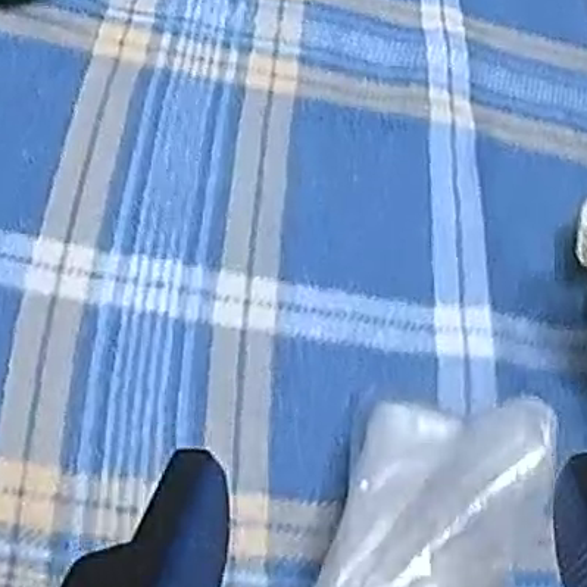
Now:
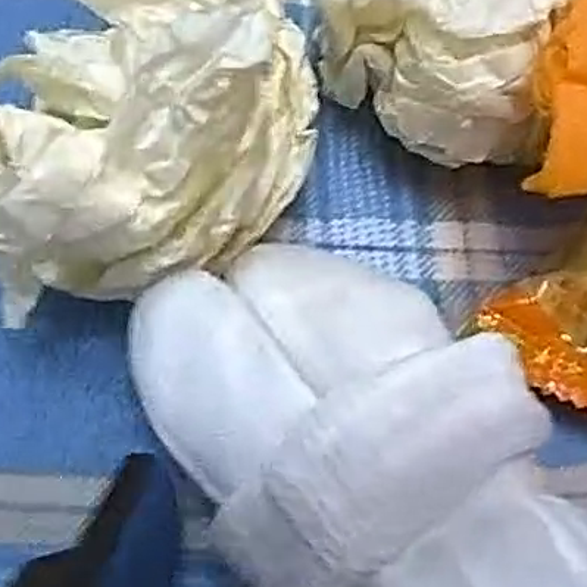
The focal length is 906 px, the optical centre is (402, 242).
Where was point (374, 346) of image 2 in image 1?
out of view
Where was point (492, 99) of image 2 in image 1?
out of view
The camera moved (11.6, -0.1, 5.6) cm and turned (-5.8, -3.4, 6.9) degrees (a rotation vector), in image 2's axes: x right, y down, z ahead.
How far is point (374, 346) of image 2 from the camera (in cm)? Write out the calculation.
Same point in image 1: out of view, so can't triangulate
Depth by eye ~ 11.6 cm
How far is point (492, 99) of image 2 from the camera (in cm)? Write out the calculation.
Same point in image 1: out of view, so can't triangulate
Depth by eye ~ 14.5 cm
